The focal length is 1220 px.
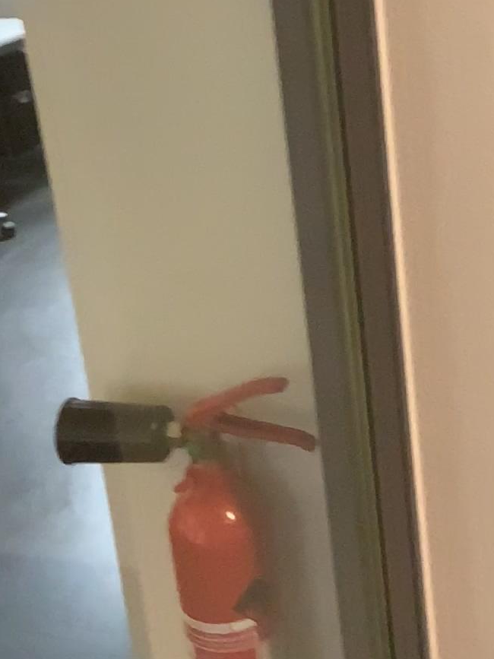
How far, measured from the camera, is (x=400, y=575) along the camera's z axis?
4.34 ft

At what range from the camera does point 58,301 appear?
8.04 ft

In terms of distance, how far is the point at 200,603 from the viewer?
1.35 metres

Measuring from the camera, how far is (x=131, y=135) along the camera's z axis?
1.22 meters

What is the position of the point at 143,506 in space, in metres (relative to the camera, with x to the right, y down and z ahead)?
(-0.12, 0.20, 1.41)

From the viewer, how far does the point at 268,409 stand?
1298 mm

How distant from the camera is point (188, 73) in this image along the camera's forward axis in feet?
3.85

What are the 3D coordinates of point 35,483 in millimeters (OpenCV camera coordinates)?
(-467, 336, 2762)

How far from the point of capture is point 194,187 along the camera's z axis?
48.0 inches

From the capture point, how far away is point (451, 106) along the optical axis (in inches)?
43.1

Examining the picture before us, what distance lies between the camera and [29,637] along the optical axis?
98.2 inches

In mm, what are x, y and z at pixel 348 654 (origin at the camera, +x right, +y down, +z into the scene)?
(106, 335, 1300)
